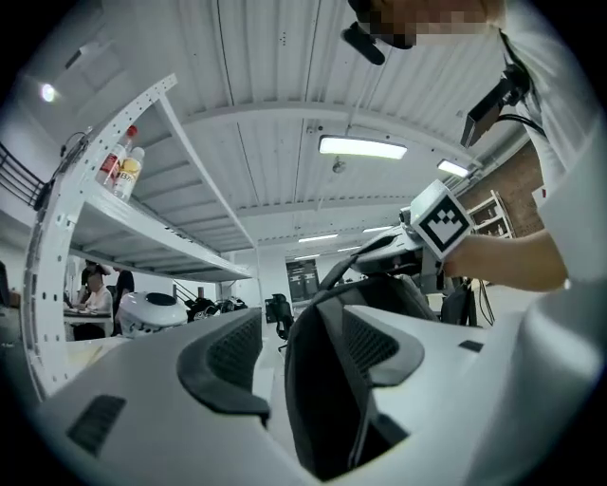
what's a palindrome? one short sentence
A palindrome is a word or phrase that reads the same forwards and backwards, like "level".
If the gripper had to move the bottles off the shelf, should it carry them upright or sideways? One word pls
Upright
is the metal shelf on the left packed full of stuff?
No, it's mostly empty.
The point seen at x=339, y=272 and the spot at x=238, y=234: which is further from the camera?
The spot at x=238, y=234.
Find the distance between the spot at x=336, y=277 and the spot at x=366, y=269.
0.06 metres.
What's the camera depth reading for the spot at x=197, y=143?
1.29 metres.
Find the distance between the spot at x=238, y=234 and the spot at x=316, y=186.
1.81 metres.
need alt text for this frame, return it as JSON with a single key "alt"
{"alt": "Fisheye view from a gripper beside a white metal shelf in a workshop, with a black bag between its jaws and a person on the right holding a device with a square black-and-white marker."}
